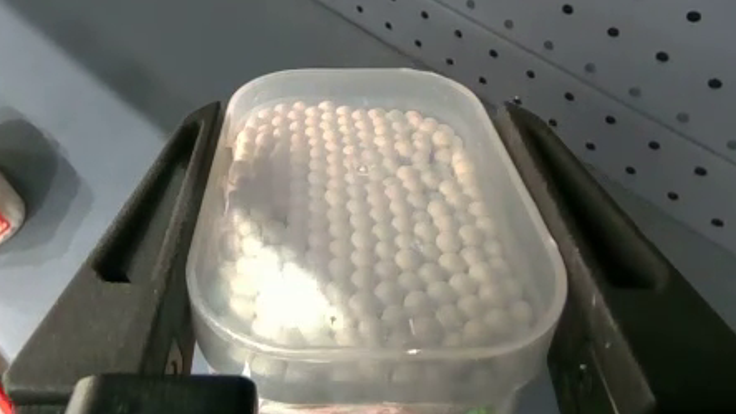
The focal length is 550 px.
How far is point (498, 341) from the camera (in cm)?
9.0
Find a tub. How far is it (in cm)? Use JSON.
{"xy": [365, 242], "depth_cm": 10.6}
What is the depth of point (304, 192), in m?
0.116
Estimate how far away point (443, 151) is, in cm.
12.7
